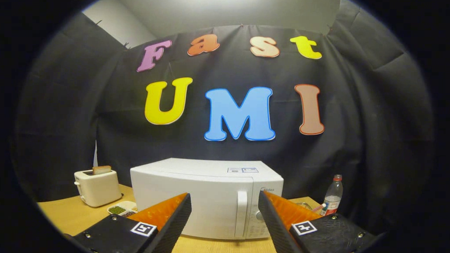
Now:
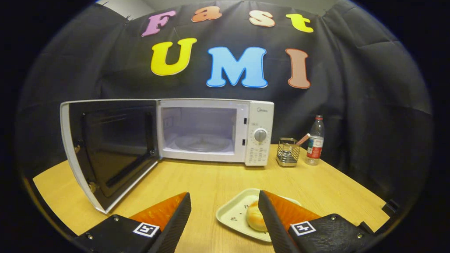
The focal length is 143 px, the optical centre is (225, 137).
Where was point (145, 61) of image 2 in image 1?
[140, 103]
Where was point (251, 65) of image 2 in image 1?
[256, 112]
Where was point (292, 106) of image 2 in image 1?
[304, 155]
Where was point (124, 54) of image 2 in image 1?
[120, 92]
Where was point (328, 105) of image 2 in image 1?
[345, 150]
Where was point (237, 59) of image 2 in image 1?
[239, 104]
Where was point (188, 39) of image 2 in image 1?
[184, 79]
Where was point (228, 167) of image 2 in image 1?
[224, 243]
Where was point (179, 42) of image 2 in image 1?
[174, 83]
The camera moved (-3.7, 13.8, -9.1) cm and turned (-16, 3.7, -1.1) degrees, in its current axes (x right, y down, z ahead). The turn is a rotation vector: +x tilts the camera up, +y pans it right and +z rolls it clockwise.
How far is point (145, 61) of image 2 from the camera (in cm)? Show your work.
In image 1: (140, 103)
Lens distortion: too large to triangulate
Depth: about 71.7 cm
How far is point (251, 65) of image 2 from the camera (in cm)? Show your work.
In image 1: (256, 112)
Lens distortion: too large to triangulate
Depth: about 69.3 cm
